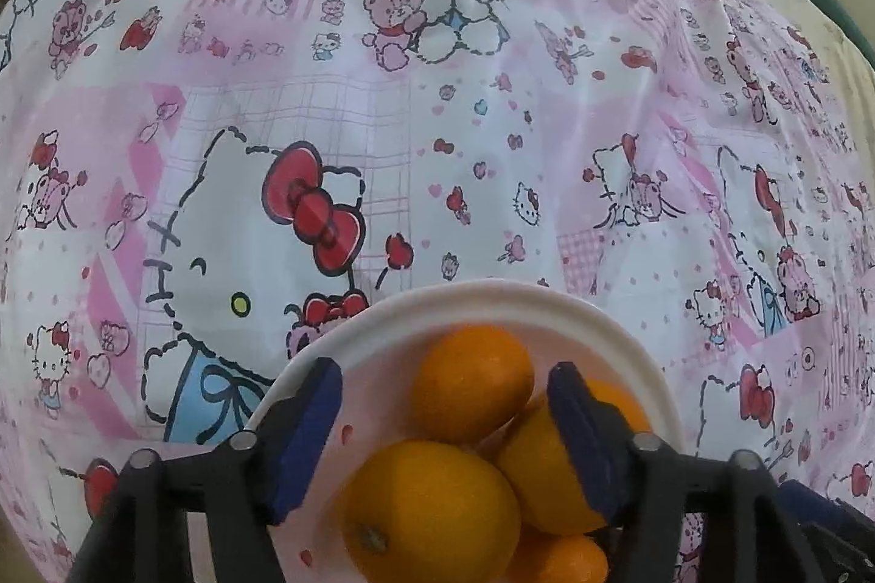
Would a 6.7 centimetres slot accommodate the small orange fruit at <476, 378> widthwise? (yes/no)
Yes.

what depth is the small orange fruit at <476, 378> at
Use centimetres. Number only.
11.4

